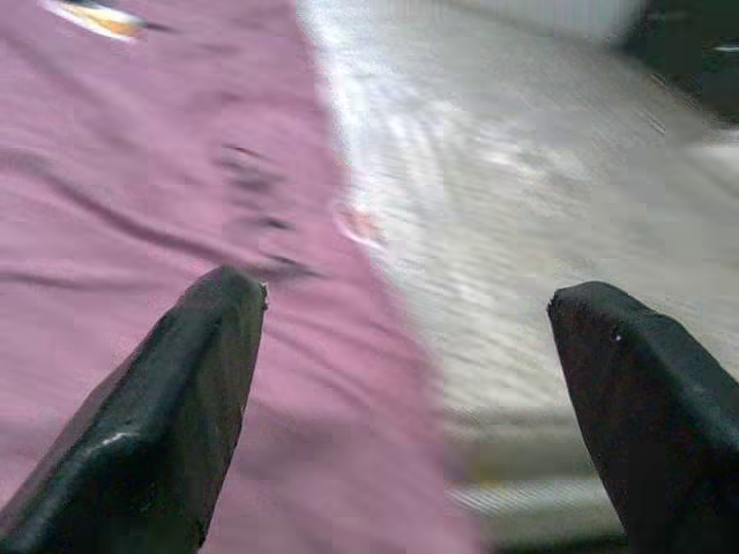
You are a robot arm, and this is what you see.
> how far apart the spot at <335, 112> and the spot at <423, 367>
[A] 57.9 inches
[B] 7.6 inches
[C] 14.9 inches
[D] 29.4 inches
[C]
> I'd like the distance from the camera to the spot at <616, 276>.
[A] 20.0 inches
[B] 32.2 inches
[A]
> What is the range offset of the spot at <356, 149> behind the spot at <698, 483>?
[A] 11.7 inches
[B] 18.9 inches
[B]
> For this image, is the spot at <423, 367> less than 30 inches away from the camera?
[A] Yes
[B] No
[A]
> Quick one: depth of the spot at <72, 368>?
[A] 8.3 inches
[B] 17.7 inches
[A]
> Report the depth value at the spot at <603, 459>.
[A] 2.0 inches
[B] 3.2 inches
[B]
